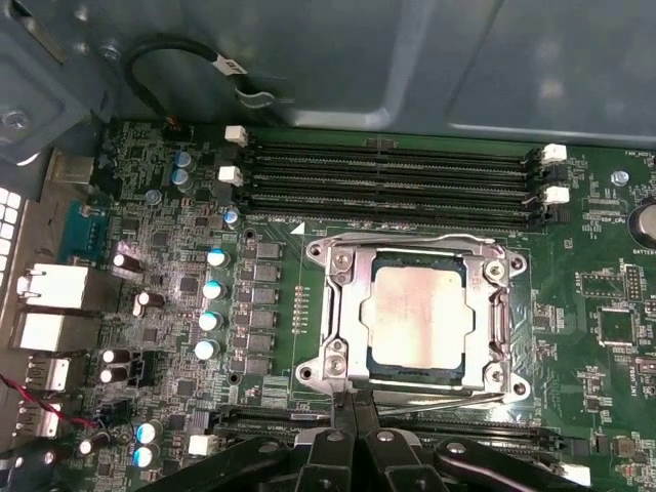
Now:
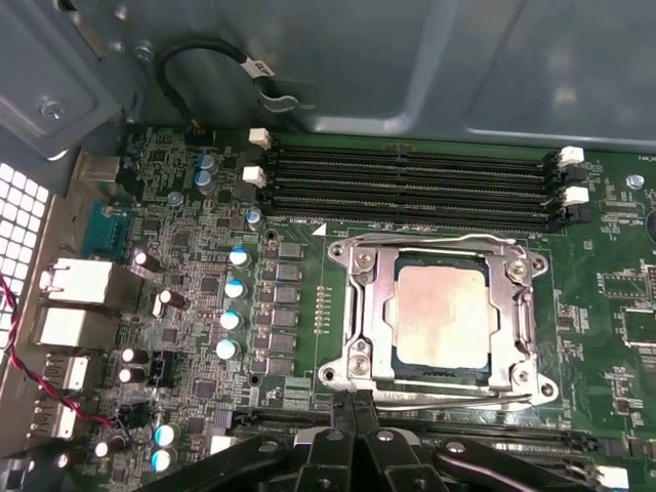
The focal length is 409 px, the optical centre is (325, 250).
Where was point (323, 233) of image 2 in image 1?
[301, 232]
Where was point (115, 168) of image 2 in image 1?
[89, 170]
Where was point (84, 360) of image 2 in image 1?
[65, 362]
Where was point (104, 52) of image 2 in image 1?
[65, 57]
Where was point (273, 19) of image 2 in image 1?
[241, 19]
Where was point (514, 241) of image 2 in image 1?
[493, 240]
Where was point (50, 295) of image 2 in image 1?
[28, 301]
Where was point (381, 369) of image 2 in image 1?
[357, 369]
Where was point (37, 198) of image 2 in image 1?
[8, 205]
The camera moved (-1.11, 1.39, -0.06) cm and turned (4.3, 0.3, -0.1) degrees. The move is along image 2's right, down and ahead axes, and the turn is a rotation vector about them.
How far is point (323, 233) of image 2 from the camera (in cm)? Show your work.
Match in image 1: (301, 232)
Lens distortion: small
Without the rotation = (301, 232) rotated by (-4.3, -0.3, 0.1) degrees = (299, 263)
Parallax in y = 263 - 233 = 30 px
Pixels from centre = 263 - 250 = 13 px
Depth = (focal length * move down - pixels from centre * move ahead) / parallax = (409 * 1.39 - 13 * (-0.06)) / 30 = (568.51 - (-0.78)) / 30 = 569.29 / 30 = 19.0 cm
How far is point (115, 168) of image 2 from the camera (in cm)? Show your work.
Match in image 1: (89, 170)
Lens distortion: small
Without the rotation = (89, 170) rotated by (-4.3, -0.3, 0.1) degrees = (89, 201)
Parallax in y = 201 - 168 = 33 px
Pixels from centre = 201 - 250 = -49 px
Depth = (focal length * move down - pixels from centre * move ahead) / parallax = (409 * 1.39 - (-49) * (-0.06)) / 33 = (568.51 - 2.94) / 33 = 565.57 / 33 = 17.1 cm
